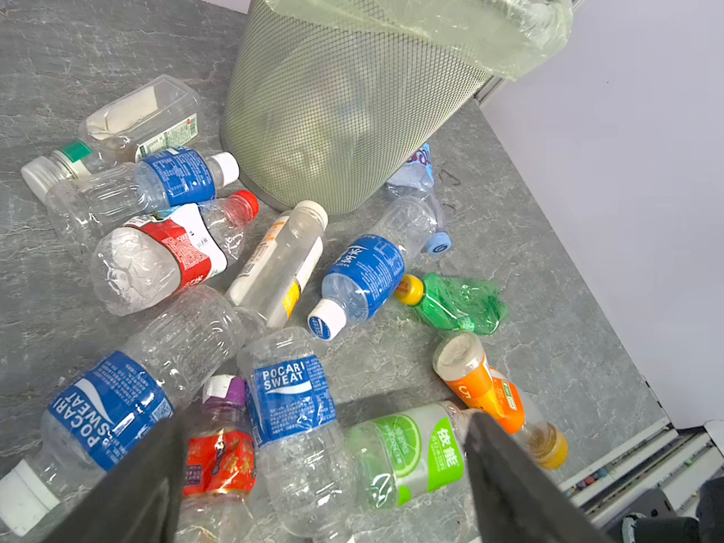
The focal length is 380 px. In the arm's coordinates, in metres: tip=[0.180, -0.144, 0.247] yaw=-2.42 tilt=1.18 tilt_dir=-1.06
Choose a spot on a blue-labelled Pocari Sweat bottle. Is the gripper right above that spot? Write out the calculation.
Blue-labelled Pocari Sweat bottle: pixel (291, 404)
Spot straight below the gripper: (155, 508)
Error right in the image: about 0.072 m
Error up in the image: about 0.056 m
Image right, in the arm's axes = (cos(yaw), sin(yaw)) = (cos(-2.42), sin(-2.42)) = (-0.751, -0.661)
Image up, in the arm's axes = (-sin(yaw), cos(yaw)) = (0.661, -0.751)
Move = error right * image right + error up * image up = 0.072 * (-0.751, -0.661) + 0.056 * (0.661, -0.751) = (-0.017, -0.090) m
Goal = tip + move = (0.180, -0.144) + (-0.017, -0.090) = (0.163, -0.234) m
Length of the move = sqrt((-0.017)^2 + (-0.090)^2) = 0.092 m
Lined up (within 0.02 m)? 0.092 >= 0.02, so no
